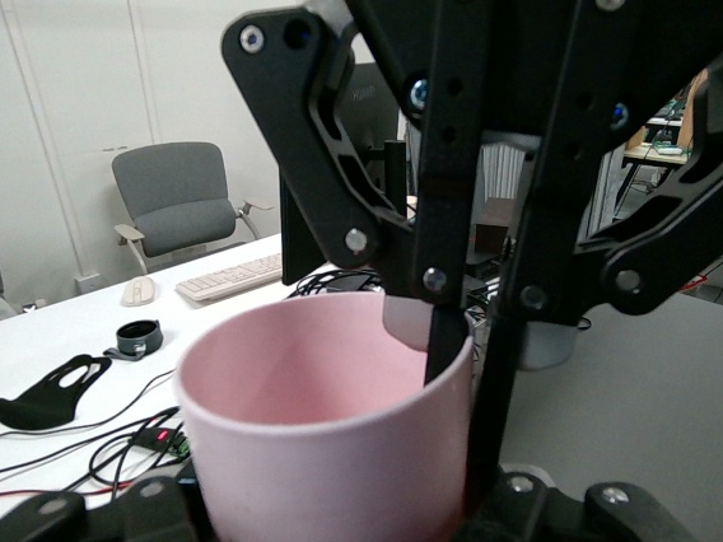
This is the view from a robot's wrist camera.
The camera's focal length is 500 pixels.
Operator: 1000 millimetres — is point (693, 473) closer than that to the camera? (yes/no)
Robot: yes
Operator: 300 millimetres — is point (344, 361) closer than that to the camera? (yes/no)
Robot: yes
Operator: 900 millimetres — is point (169, 131) closer than that to the camera? (yes/no)
Robot: no
